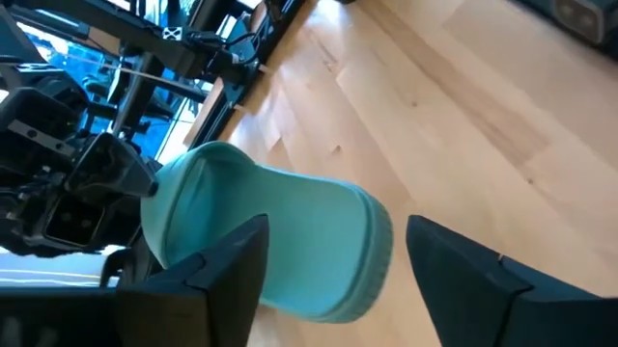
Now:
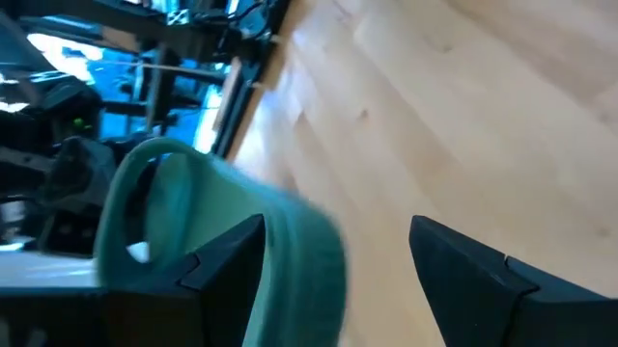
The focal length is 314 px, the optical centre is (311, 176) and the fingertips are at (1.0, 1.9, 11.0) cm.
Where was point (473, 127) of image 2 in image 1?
[430, 174]
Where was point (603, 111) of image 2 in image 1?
[531, 175]
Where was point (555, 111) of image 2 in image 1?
[496, 169]
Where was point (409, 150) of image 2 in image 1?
[375, 187]
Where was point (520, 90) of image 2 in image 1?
[470, 147]
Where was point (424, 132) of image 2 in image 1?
[389, 173]
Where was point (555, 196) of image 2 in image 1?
[491, 240]
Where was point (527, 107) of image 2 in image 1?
[474, 163]
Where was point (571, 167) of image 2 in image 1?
[504, 217]
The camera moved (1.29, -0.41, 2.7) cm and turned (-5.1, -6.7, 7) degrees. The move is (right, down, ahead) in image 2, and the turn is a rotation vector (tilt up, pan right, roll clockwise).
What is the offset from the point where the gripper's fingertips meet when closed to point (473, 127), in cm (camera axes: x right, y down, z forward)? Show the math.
In image 1: (430, 174)
Lens distortion: small
With the camera's turn undone = (430, 174) rotated by (5.1, 6.7, -7) degrees = (472, 127)
Shift in x = 472 - 473 = -1 px, too small to triangulate
Depth ≈ 27.9 cm
Right of the camera = (x - centre x) * depth / focal length = (473 - 311) * 27.9 / 314 = 14.4 cm
Down from the camera = (y - centre y) * depth / focal length = (127 - 176) * 27.9 / 314 = -4.4 cm
Offset = (right, down, depth) - fingertips = (14.4, -4.4, 27.9) - (1.0, 1.9, 11.0) = (13.4, -6.3, 16.9) cm
Is that point where the fingertips would close? no
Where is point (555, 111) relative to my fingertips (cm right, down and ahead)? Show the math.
In image 1: (496, 169)
Lens distortion: small
With the camera's turn undone = (496, 169) rotated by (5.1, 6.7, -7) degrees = (547, 112)
Shift in x = 547 - 555 = -8 px, too small to triangulate
Depth ≈ 22.8 cm
Right of the camera ≈ 18.0 cm
Down from the camera ≈ -4.8 cm
Offset = (right, down, depth) - fingertips = (18.0, -4.8, 22.8) - (1.0, 1.9, 11.0) = (17.0, -6.7, 11.8) cm
Is that point where the fingertips would close? no
